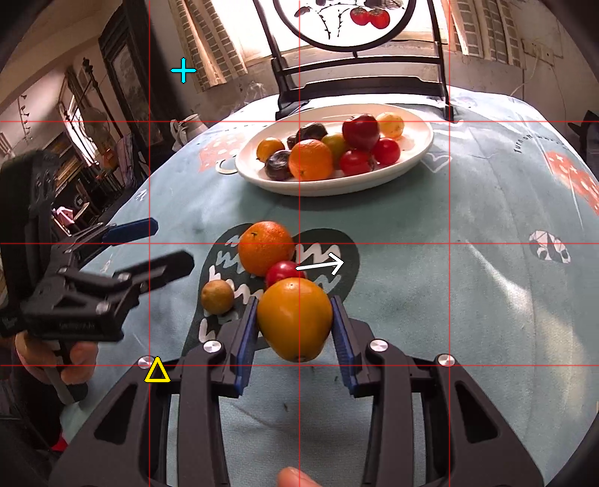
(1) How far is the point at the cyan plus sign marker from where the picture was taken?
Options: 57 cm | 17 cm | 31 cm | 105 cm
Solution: 105 cm
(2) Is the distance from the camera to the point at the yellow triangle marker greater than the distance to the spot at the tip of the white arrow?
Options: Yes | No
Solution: No
